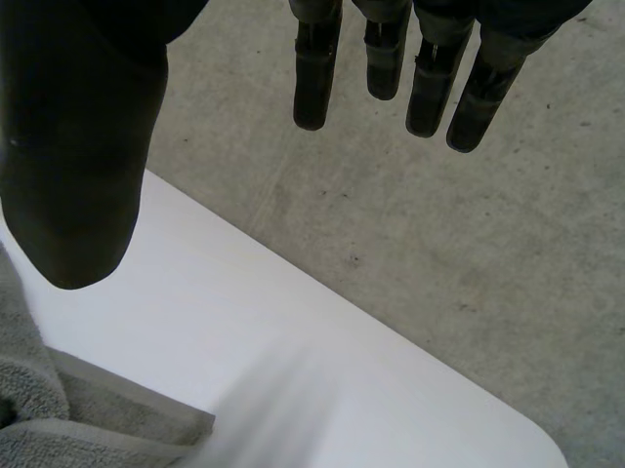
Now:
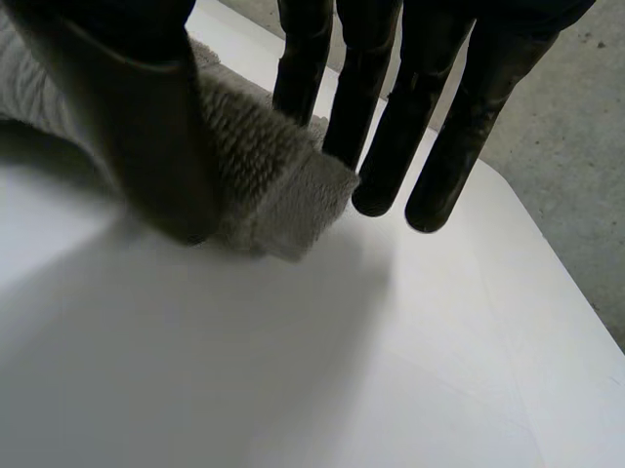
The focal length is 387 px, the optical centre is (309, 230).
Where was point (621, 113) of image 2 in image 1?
out of view
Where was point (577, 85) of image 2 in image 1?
[618, 326]
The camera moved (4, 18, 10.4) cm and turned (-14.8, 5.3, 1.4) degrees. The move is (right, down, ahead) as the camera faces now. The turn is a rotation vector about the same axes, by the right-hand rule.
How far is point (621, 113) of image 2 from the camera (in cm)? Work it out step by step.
Same point in image 1: out of view, so can't triangulate
Depth by eye: about 53.1 cm
